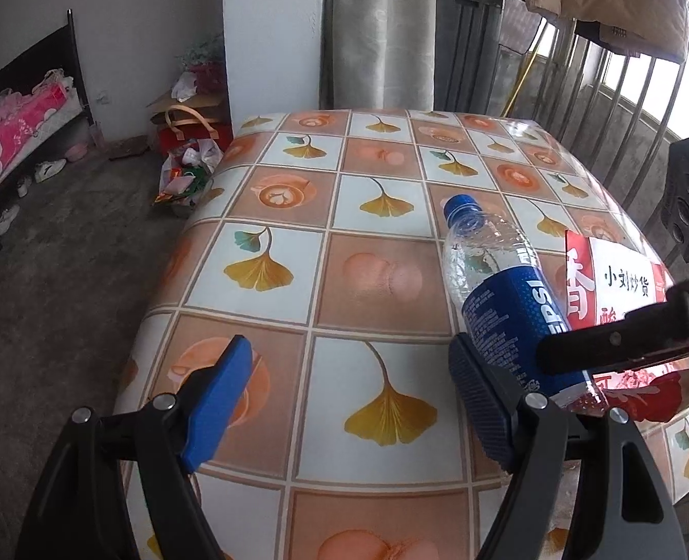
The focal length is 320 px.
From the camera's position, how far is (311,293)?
0.222 metres

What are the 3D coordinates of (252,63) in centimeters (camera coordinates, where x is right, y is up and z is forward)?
(-26.3, 60.2, 71.0)

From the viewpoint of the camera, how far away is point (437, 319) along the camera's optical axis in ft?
0.701

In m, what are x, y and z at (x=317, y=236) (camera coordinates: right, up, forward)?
(-0.023, 0.036, 0.262)

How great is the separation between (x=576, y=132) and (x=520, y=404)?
1620 millimetres

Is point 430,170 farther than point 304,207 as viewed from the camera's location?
Yes

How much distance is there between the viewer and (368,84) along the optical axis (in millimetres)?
707

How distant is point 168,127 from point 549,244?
4.004ft

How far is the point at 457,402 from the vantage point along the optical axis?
0.174 meters

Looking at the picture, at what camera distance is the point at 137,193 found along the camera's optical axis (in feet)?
3.759

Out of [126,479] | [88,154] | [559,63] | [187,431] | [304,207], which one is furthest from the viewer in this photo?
[88,154]

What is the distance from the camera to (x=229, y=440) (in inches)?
5.95

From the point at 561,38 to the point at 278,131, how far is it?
1.654 m

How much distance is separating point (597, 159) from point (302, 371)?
1.478 meters

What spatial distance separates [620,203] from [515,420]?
1.366m

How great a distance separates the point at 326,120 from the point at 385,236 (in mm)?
265

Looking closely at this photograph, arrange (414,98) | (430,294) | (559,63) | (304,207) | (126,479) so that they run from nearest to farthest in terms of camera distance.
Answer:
(126,479) < (430,294) < (304,207) < (414,98) < (559,63)

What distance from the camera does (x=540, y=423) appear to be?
63mm

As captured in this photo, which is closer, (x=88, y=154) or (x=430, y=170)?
(x=430, y=170)

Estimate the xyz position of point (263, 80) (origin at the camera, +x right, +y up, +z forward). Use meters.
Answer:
(-0.237, 0.565, 0.755)

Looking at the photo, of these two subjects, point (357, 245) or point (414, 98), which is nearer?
point (357, 245)

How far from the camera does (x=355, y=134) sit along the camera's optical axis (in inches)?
15.78

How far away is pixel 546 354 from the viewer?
0.399 ft
